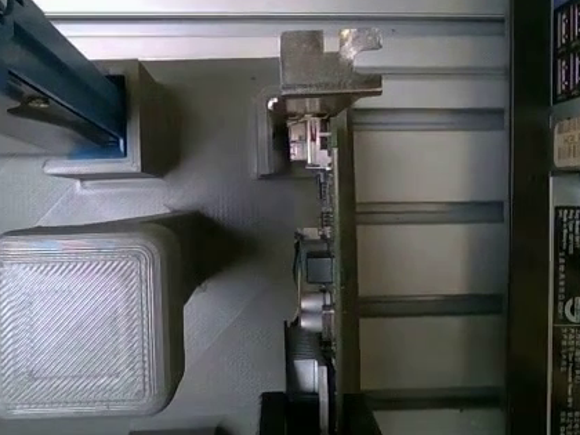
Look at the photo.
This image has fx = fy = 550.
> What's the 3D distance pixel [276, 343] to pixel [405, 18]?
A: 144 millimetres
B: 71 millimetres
A
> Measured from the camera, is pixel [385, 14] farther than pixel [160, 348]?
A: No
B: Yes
B
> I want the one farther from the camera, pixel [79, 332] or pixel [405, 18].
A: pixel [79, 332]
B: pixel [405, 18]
B
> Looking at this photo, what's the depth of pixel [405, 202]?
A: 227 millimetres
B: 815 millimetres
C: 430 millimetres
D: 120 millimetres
A
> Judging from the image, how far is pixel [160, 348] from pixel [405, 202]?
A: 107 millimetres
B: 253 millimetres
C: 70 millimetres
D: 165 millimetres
D
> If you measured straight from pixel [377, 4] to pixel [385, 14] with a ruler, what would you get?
5 millimetres
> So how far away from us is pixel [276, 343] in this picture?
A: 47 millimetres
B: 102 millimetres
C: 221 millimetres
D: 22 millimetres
C
